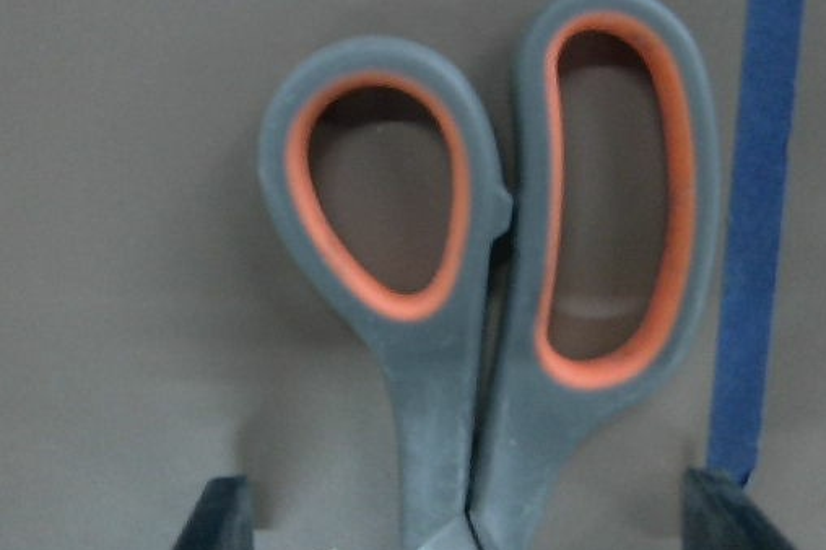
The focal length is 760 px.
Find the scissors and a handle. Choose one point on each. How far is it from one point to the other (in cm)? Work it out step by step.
Scissors: at (480, 458), depth ≈ 14.2 cm
Handle: at (550, 401), depth ≈ 14.0 cm
Offset in the image plane ≈ 1.7 cm
Depth offset = 14.2 - 14.0 = 0.2 cm
Straight-line distance = √(offset in the image plane² + depth offset²) = √(1.7² + 0.2²) = 1.7 cm
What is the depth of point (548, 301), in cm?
13.9
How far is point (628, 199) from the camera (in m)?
0.14
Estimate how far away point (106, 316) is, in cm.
14.3
